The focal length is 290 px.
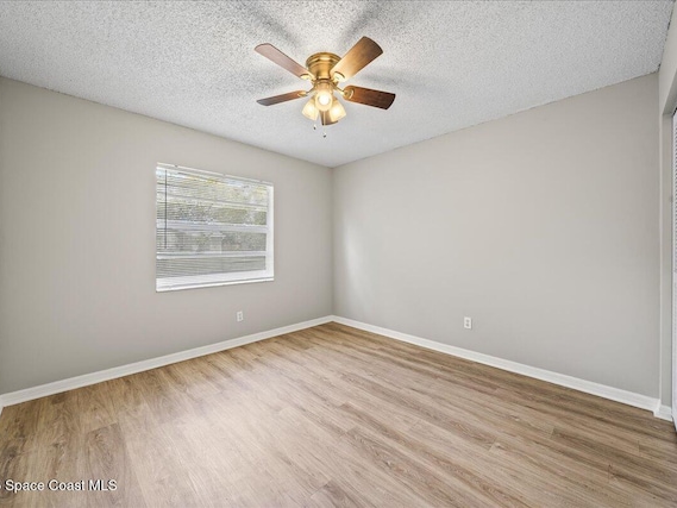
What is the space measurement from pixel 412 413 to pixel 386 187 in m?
2.72

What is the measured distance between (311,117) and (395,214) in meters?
1.93

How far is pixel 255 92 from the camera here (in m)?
2.44

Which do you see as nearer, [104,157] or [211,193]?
[104,157]

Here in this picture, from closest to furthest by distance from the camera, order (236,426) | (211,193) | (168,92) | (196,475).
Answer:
(196,475), (236,426), (168,92), (211,193)

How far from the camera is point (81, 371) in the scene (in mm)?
2499

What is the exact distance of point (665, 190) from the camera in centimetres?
204

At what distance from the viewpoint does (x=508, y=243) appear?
112 inches

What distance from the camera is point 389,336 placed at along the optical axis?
12.7 feet

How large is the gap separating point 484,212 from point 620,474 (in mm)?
2152

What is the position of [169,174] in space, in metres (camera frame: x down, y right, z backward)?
(-0.83, -1.77, -3.05)

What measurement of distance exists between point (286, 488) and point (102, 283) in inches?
93.1

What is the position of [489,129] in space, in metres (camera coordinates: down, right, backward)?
(-1.26, 1.52, -2.97)

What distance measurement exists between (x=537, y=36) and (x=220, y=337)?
3810 millimetres

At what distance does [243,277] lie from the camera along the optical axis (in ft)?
12.1

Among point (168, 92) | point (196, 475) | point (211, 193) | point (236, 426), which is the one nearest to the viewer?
point (196, 475)

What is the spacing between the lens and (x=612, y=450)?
1.73 meters

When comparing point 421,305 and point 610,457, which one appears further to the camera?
point 421,305

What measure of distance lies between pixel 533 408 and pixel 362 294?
2.40 metres

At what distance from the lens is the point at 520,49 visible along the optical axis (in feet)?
6.29

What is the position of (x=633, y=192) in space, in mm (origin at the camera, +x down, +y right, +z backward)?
(-466, 2222, -2222)

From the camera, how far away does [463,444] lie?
179cm

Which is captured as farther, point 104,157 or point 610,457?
point 104,157
